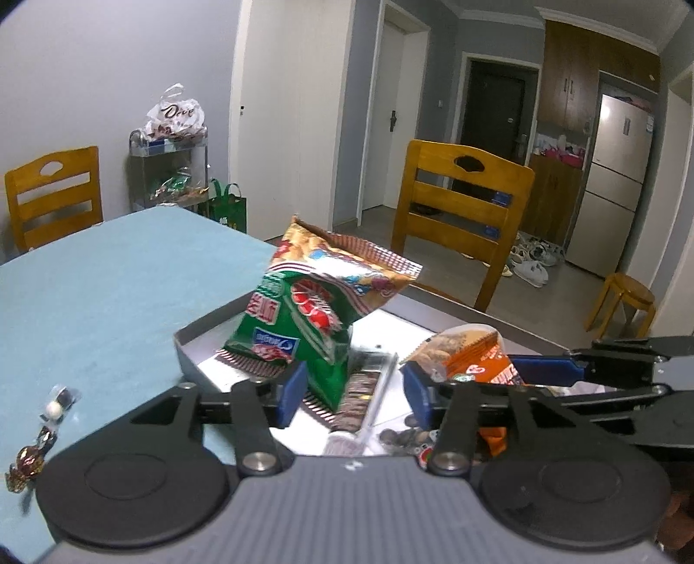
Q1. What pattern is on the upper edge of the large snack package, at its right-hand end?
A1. Checkered

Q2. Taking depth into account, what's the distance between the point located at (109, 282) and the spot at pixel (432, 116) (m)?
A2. Best guess: 4.40m.

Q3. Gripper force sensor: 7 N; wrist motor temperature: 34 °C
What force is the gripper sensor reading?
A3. The gripper force sensor reads 7 N.

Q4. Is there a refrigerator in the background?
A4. Yes, on the right.

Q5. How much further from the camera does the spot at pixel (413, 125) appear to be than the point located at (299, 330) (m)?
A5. 3.37m farther.

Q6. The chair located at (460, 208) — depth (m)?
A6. That's 1.04m.

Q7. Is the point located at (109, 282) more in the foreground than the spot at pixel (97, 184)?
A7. Yes.

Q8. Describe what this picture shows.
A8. A gripper is held over a box of packaged snacks on a blue table, with wooden chairs, doors and a fridge in the room behind.

